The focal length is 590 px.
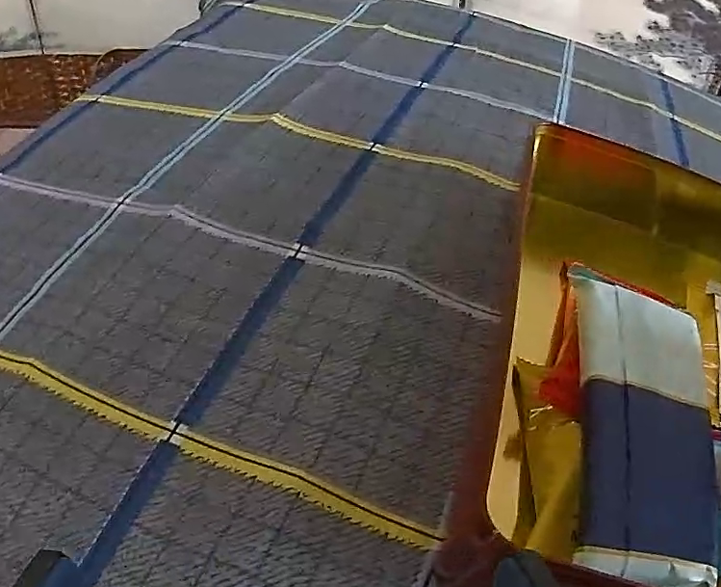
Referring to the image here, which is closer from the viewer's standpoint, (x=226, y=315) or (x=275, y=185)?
(x=226, y=315)

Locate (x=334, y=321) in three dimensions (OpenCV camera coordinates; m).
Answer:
(-0.011, 0.011, 0.243)

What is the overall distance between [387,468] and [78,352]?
13.1cm

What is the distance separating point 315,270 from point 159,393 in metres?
0.090

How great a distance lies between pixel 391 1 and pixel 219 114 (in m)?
0.307

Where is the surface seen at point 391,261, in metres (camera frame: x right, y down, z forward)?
(0.014, -0.015, 0.273)

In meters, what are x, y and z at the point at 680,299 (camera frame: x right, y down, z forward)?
(0.167, -0.003, 0.278)

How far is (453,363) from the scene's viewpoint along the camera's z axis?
0.233 metres

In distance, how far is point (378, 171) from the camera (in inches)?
12.88

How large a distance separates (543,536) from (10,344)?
0.721 feet

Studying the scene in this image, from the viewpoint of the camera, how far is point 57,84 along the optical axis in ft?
4.260

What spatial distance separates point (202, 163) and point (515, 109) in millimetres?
225

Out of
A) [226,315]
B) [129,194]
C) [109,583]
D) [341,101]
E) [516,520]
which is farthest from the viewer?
[341,101]

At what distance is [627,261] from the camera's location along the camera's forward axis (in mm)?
293

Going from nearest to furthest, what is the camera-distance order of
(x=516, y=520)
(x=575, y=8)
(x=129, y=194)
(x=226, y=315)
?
(x=516, y=520), (x=226, y=315), (x=129, y=194), (x=575, y=8)

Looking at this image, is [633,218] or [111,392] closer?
[111,392]

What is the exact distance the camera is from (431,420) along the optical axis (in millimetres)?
213

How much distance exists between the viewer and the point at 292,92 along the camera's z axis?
1.296 feet

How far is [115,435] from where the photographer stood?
0.642 feet

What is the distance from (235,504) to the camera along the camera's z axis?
18.1 cm

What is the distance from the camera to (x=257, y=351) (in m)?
0.229

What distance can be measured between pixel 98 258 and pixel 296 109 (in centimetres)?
17.4

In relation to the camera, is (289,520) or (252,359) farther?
(252,359)
